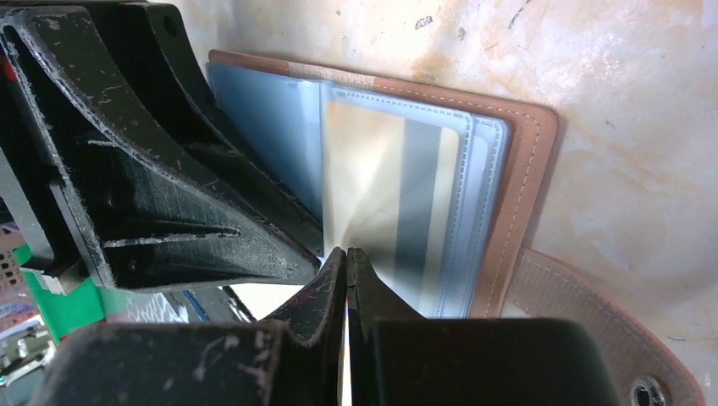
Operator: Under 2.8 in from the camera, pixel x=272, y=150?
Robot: no
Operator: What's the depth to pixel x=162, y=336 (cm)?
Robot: 3.3 cm
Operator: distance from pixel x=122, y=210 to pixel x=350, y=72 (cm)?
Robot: 10.2 cm
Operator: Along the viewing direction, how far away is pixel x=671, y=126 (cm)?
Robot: 7.9 cm
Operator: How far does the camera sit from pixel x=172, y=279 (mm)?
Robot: 149 mm
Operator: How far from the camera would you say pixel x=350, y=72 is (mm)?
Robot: 132 mm
